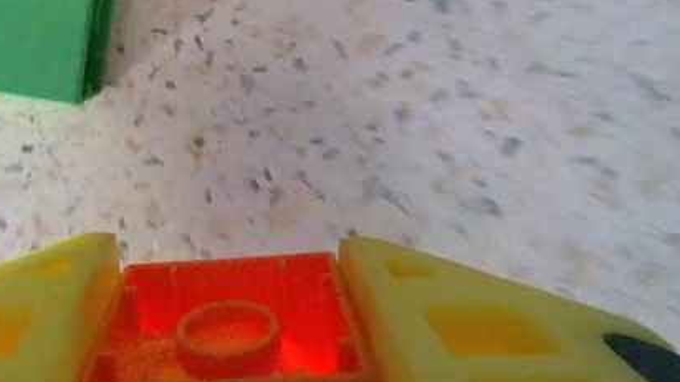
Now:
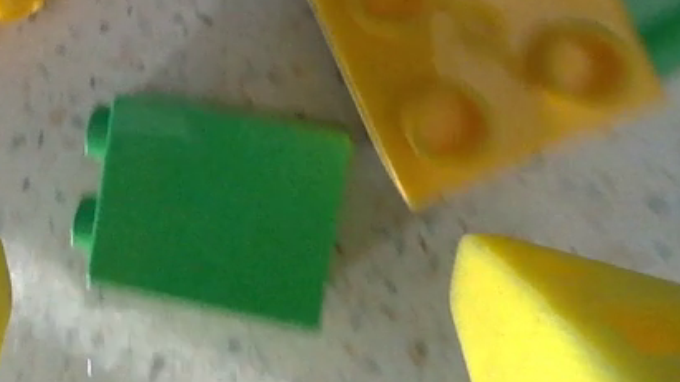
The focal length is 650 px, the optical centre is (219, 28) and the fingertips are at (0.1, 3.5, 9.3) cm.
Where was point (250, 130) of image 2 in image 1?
out of view
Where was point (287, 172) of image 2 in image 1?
out of view
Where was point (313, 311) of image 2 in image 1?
[71, 86]
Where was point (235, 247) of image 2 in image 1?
out of view
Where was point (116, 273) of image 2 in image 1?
out of view
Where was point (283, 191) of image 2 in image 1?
out of view
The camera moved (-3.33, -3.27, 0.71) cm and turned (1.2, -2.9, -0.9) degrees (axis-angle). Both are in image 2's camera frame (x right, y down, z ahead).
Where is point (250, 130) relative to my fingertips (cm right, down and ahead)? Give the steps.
In image 1: out of view, so can't triangulate
Estimated depth ≈ 10.1 cm
Right of the camera = (x - centre x) * depth / focal length = (250 - 219) * 10.1 / 650 = 0.5 cm
Down from the camera = (y - centre y) * depth / focal length = (130 - 28) * 10.1 / 650 = 1.6 cm
Offset = (right, down, depth) - fingertips = (0.5, 1.6, 10.1) - (0.1, 3.5, 9.3) = (0.4, -1.9, 0.8) cm
Is that point where the fingertips would close? no
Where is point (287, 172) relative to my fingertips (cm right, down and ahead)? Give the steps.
In image 1: out of view, so can't triangulate
Estimated depth ≈ 10.0 cm
Right of the camera = (x - centre x) * depth / focal length = (287 - 219) * 10.0 / 650 = 1.0 cm
Down from the camera = (y - centre y) * depth / focal length = (172 - 28) * 10.0 / 650 = 2.2 cm
Offset = (right, down, depth) - fingertips = (1.0, 2.2, 10.0) - (0.1, 3.5, 9.3) = (0.9, -1.3, 0.7) cm
Is that point where the fingertips would close? maybe
